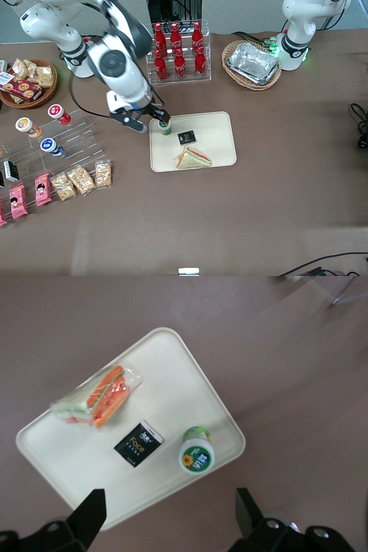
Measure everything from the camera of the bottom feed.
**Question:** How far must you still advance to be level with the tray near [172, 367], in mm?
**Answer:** About 241 mm

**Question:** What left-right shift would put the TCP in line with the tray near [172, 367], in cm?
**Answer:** 1.6 cm to the left

